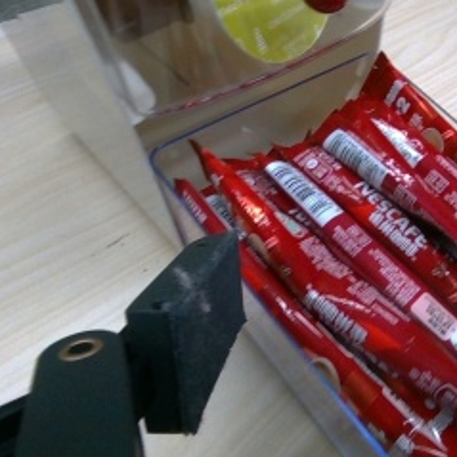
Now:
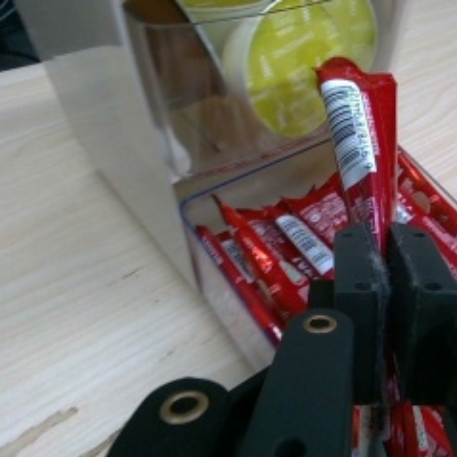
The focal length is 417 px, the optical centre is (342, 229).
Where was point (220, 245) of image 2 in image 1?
[204, 200]
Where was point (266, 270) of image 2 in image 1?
[259, 223]
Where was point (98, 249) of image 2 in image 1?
[79, 218]
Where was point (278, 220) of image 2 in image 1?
[268, 167]
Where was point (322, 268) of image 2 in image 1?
[321, 219]
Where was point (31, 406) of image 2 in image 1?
[14, 390]
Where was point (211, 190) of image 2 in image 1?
[186, 135]
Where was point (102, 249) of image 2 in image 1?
[83, 217]
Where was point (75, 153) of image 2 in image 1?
[49, 116]
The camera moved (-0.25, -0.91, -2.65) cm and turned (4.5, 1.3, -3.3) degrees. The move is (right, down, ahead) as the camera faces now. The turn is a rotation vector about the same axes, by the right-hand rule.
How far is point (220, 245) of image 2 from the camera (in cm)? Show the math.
Match in image 1: (204, 200)
Lens distortion: small
Without the rotation = (204, 200) rotated by (-4.5, -1.3, 3.3) degrees = (195, 224)
Disparity in x = 195 − 220 = -25 px
Pixels from centre = 195 − 342 = -147 px
Depth = (focal length × move right − pixels from centre × move ahead) ÷ disparity = (417 × (-0.25) − (-147) × (-2.65)) ÷ (-25) = (-104.25 − 389.55) ÷ (-25) = -493.8 ÷ (-25) = 19.8 cm
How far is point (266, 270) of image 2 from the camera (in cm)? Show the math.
Match in image 1: (259, 223)
Lens distortion: small
Without the rotation = (259, 223) rotated by (-4.5, -1.3, 3.3) degrees = (249, 251)
Disparity in y = 251 − 270 = -19 px
Pixels from centre = 251 − 229 = 22 px
Depth = (focal length × move down − pixels from centre × move ahead) ÷ disparity = (417 × (-0.91) − 22 × (-2.65)) ÷ (-19) = (-379.47 − (-58.3)) ÷ (-19) = -321.17 ÷ (-19) = 16.9 cm
